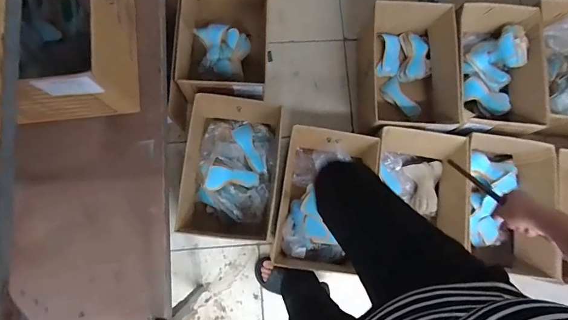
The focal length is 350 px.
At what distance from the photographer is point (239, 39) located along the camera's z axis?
131.4cm

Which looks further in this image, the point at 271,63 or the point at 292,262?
the point at 271,63

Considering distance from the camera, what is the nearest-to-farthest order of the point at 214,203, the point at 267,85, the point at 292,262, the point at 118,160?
the point at 118,160, the point at 292,262, the point at 214,203, the point at 267,85

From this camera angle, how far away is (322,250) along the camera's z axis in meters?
1.21

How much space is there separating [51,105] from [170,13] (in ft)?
1.88

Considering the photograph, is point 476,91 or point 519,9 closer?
point 519,9

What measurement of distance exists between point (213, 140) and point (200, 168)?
0.356 ft

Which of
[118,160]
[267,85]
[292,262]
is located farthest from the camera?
[267,85]

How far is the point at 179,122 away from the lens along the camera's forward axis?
1.36m

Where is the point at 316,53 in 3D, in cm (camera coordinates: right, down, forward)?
(13.4, -44.5, 146.9)

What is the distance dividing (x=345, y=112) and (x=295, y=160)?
295mm

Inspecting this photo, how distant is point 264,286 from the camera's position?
4.076 ft

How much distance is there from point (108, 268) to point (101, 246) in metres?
0.06

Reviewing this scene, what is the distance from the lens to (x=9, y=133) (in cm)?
33.7

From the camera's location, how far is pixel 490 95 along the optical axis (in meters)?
1.33

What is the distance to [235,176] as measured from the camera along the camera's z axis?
125.7cm

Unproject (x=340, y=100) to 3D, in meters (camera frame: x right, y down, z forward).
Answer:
(0.230, -0.241, 1.414)

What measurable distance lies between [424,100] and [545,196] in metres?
0.54

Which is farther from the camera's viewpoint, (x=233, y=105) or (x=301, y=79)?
(x=301, y=79)

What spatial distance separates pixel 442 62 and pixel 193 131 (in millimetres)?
914

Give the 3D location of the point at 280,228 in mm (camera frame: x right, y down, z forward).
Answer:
(-10, 217, 1097)

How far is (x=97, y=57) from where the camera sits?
76.4 centimetres

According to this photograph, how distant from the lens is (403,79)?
54.94 inches
